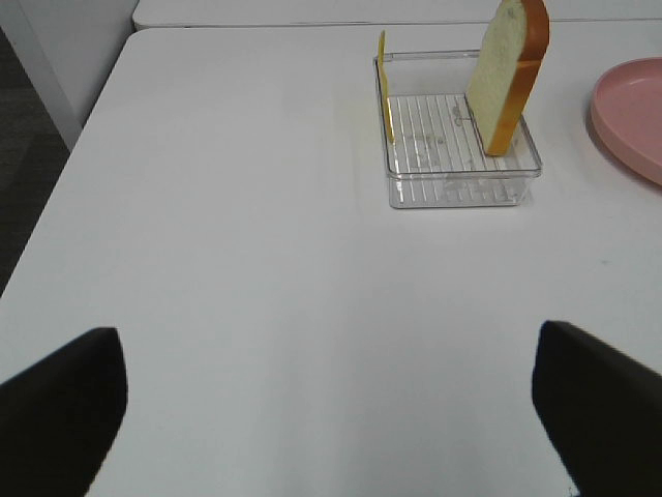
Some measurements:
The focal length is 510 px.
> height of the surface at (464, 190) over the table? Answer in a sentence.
Its height is 0.02 meters.
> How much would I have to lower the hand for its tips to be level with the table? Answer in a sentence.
I'd estimate 0.24 meters.
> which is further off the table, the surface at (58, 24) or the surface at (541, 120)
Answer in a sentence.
It's the surface at (58, 24).
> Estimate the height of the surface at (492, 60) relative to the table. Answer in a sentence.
It's 0.08 meters up.
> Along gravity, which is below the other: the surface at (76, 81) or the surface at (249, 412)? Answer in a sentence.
It's the surface at (249, 412).
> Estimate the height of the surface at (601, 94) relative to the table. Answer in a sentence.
It's 0.02 meters up.
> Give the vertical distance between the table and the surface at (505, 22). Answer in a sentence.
Its height is 0.11 meters.
